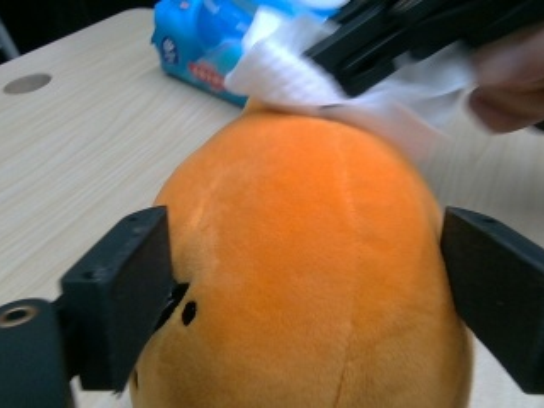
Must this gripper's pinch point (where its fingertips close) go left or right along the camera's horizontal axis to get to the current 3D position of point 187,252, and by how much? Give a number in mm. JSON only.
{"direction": "left", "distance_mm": 31}

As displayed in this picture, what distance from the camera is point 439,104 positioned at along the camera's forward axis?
5.20 inches

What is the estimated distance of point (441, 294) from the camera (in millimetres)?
89

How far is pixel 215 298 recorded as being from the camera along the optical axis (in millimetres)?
85

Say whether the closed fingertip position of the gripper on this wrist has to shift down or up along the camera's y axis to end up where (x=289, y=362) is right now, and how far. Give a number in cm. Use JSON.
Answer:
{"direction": "down", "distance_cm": 2.6}

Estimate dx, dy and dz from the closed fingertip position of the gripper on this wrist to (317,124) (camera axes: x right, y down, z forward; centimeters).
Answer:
(0.4, -3.2, 0.1)

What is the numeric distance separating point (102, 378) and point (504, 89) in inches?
7.57

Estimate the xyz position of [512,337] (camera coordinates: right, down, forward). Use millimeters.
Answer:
(47, 26, 72)

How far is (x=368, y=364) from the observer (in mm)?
78

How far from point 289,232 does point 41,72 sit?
0.46 m

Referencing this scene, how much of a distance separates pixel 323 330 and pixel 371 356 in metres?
0.01

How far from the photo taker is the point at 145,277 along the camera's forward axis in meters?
0.08

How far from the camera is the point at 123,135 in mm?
317

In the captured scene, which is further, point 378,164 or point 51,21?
point 51,21

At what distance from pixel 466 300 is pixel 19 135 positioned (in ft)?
1.23

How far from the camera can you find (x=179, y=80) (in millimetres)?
384

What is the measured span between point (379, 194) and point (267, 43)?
66 millimetres

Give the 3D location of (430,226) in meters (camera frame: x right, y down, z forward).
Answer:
(0.043, 0.006, 0.099)

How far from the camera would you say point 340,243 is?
0.09 meters

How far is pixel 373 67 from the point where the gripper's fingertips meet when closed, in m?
0.07

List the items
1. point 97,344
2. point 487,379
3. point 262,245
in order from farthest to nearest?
1. point 487,379
2. point 262,245
3. point 97,344

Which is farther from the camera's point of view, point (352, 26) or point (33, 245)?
point (33, 245)

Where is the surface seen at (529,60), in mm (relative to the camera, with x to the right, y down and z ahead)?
(92, -51, 131)

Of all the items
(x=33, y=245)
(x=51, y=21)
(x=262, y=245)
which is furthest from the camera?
(x=51, y=21)

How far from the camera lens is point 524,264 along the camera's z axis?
6.9cm

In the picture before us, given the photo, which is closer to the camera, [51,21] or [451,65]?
[451,65]
